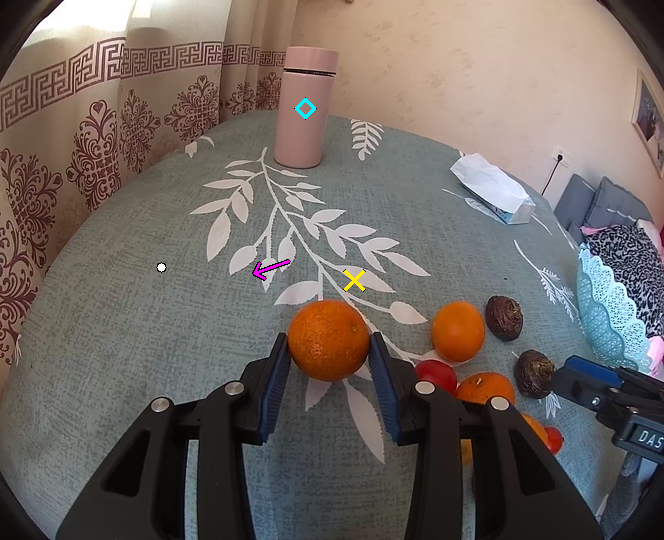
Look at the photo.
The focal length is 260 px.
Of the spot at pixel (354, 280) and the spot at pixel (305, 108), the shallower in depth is the spot at pixel (354, 280).
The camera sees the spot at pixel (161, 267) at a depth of 0.15 m.
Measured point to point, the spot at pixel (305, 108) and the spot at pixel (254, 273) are 0.21 m apart.
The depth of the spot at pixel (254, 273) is 0.17 m.
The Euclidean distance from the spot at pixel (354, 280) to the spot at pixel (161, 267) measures 0.14 m.
